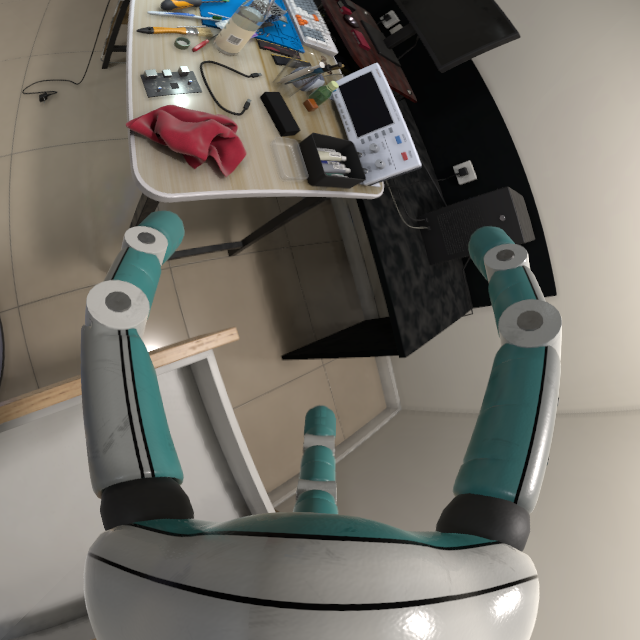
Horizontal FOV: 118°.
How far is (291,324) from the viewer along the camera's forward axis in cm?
143.4

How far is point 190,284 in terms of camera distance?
113.1 cm

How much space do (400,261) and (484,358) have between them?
76.3 centimetres

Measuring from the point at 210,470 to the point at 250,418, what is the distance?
2.573 ft

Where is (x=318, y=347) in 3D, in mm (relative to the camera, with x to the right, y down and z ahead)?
(-6, 117, 1318)

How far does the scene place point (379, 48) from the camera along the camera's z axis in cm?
77.9

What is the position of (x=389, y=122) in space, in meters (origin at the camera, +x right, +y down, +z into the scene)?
(0.157, -0.447, 0.596)

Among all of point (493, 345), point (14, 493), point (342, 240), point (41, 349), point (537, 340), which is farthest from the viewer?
point (342, 240)

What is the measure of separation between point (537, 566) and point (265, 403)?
116.6 centimetres

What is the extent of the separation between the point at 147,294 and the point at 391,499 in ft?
3.89

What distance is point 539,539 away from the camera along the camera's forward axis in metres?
0.56

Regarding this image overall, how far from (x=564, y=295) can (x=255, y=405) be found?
136.6 centimetres

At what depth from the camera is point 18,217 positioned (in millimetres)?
680

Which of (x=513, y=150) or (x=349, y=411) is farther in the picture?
(x=349, y=411)

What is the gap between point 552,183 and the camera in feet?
2.95

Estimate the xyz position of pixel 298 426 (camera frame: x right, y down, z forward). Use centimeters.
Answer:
(-10.0, 49.4, 138.6)

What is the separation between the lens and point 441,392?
153.9cm

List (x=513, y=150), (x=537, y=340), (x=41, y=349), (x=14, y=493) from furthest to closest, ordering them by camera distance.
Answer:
(x=513, y=150) → (x=41, y=349) → (x=14, y=493) → (x=537, y=340)

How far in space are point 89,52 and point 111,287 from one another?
178.7cm

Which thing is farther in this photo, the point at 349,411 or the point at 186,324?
the point at 349,411

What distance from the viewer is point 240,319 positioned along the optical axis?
1.26m

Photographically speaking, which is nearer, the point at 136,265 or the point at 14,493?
the point at 136,265

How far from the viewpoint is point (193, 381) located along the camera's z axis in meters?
0.48
